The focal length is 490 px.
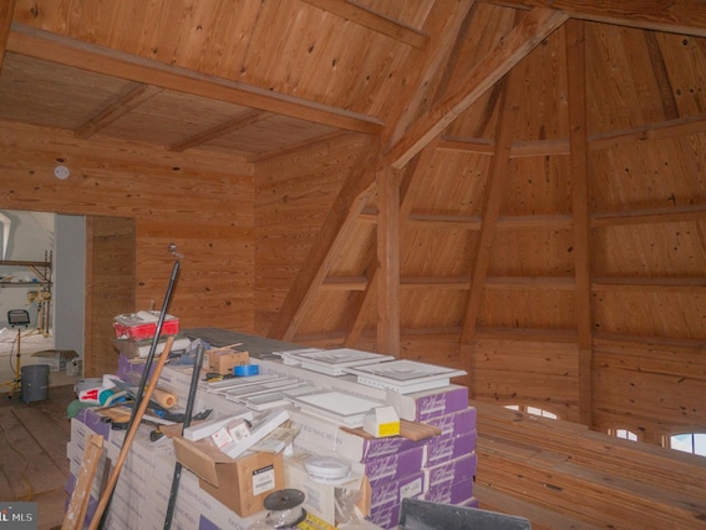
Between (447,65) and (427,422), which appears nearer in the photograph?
(427,422)

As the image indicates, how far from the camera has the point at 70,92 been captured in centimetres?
376

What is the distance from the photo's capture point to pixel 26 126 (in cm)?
461

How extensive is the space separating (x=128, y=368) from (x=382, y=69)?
3.09 metres

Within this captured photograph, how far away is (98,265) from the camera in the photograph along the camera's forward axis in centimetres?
586

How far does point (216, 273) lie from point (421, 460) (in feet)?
14.0

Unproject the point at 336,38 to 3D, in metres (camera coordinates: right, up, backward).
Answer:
(-0.12, 1.74, -3.76)

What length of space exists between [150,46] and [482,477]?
3.67 meters

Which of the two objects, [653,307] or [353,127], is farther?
[653,307]

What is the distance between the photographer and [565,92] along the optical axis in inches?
198

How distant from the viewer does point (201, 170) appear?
571 centimetres

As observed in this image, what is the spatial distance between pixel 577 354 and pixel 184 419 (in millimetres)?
5618

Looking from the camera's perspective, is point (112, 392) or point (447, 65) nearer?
point (112, 392)

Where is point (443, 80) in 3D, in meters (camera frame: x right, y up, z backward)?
(0.86, 1.75, -4.68)

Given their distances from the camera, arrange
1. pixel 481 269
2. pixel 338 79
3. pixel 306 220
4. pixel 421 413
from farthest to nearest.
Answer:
pixel 481 269 → pixel 306 220 → pixel 338 79 → pixel 421 413

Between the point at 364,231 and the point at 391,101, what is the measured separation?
1.41 metres

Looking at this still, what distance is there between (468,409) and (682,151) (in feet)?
12.8

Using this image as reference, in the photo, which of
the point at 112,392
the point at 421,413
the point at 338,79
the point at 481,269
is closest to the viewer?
the point at 421,413

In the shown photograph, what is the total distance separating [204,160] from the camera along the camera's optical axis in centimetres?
572

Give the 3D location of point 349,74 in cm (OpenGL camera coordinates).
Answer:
(-3, 158, -406)

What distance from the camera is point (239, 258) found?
19.9 ft

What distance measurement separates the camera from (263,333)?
5.98 meters

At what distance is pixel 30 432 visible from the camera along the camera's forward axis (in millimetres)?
4458
